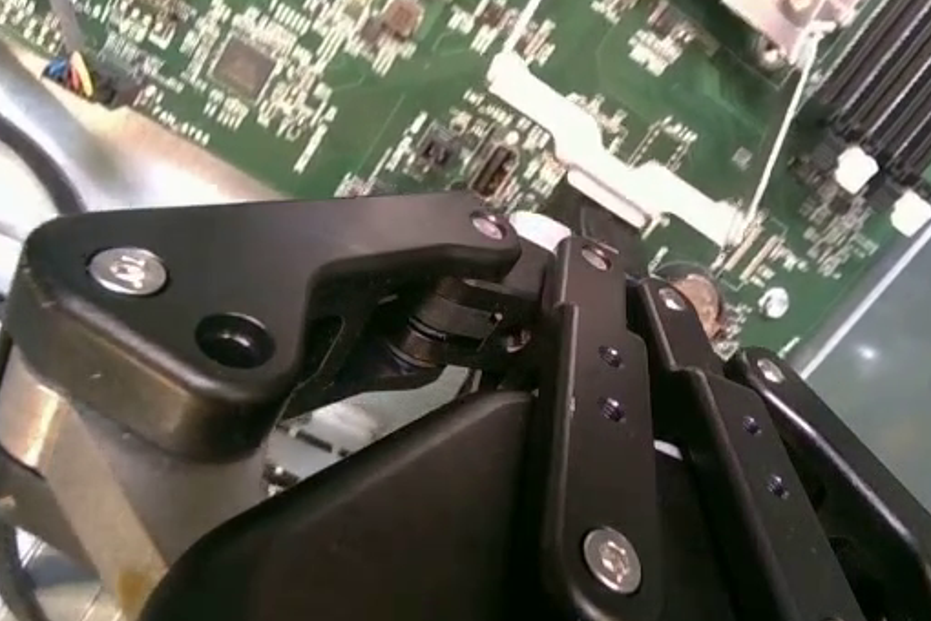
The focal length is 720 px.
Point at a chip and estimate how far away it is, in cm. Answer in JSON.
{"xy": [241, 68], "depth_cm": 16.1}
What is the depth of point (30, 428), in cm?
6.5
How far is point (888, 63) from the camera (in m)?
0.176
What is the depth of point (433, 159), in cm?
17.4
